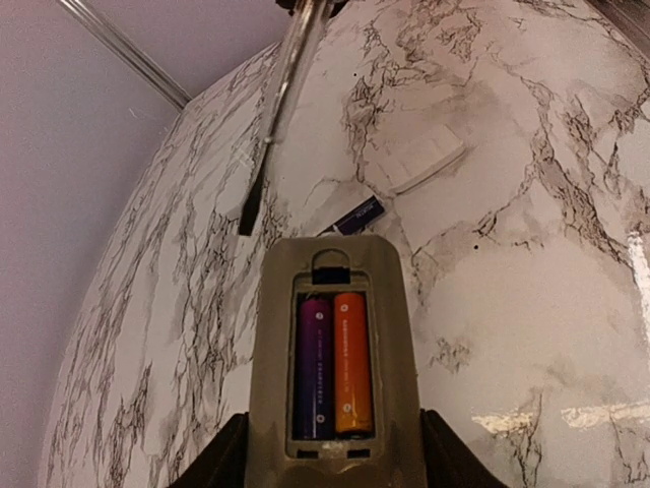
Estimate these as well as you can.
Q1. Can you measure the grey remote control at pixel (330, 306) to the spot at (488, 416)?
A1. 7.2 cm

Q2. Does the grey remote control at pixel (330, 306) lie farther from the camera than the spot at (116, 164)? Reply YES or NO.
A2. NO

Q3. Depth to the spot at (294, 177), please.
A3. 25.6 cm

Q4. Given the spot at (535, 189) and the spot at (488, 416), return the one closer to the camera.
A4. the spot at (488, 416)

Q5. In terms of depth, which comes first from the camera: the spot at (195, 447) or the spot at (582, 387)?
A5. the spot at (582, 387)

